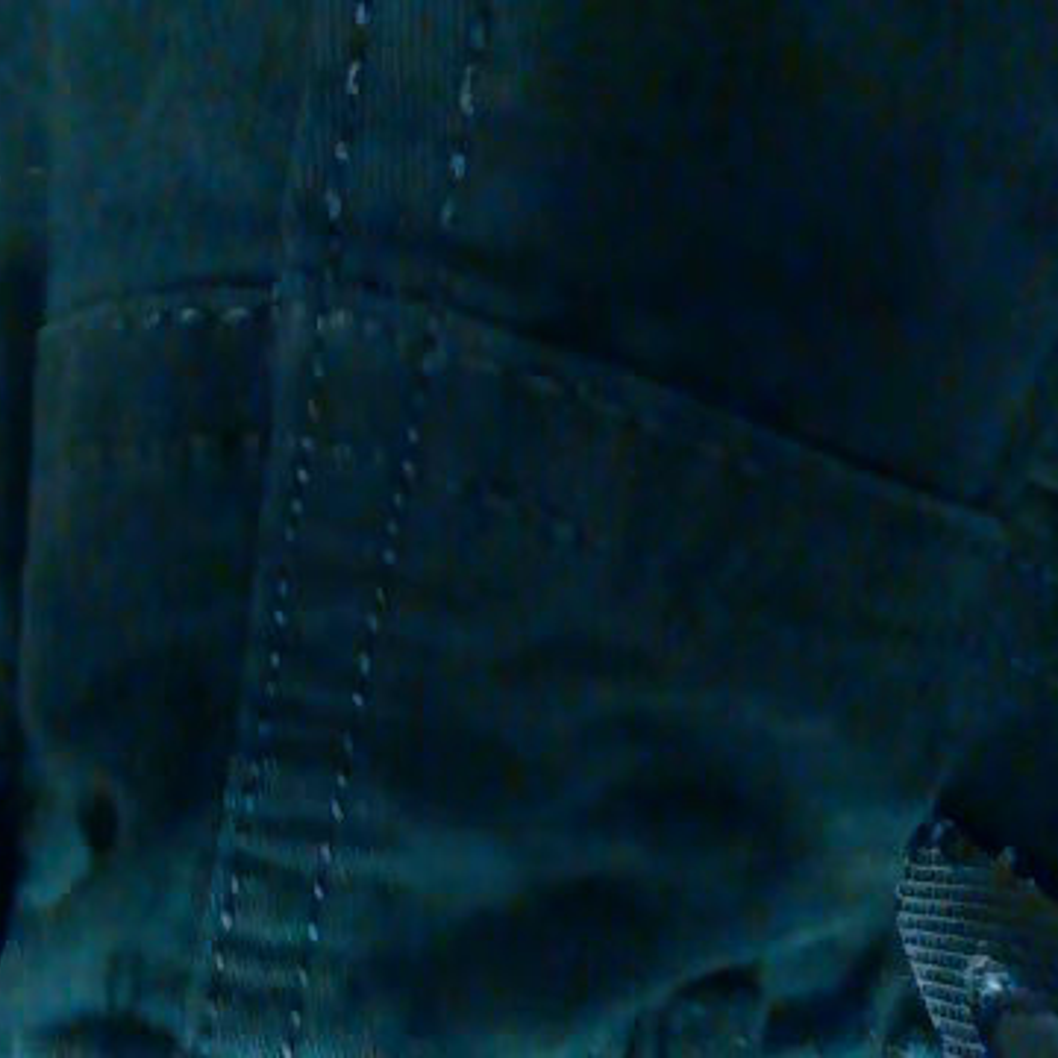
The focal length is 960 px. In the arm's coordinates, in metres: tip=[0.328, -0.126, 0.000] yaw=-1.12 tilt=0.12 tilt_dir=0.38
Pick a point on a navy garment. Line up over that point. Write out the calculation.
Navy garment: pixel (586, 445)
Where the gripper would land: (443, 869)
Error right in the picture ≈ 0.012 m
Error up in the picture ≈ 0.042 m
Picture right, in the arm's axes = (cos(yaw), sin(yaw)) = (cos(-1.12), sin(-1.12)) = (0.436, -0.900)
Picture up, in the arm's axes = (-sin(yaw), cos(yaw)) = (0.900, 0.436)
Move = error right × picture right + error up × picture up = 0.012 × (0.436, -0.900) + 0.042 × (0.900, 0.436) = (0.043, 0.008) m
New position = tip + move = (0.328, -0.126) + (0.043, 0.008) = (0.371, -0.118) m
Length of the move = √(0.043² + 0.008²) = 0.044 m
Lined up already (within 0.02 m)? 0.044 ≥ 0.02, so no
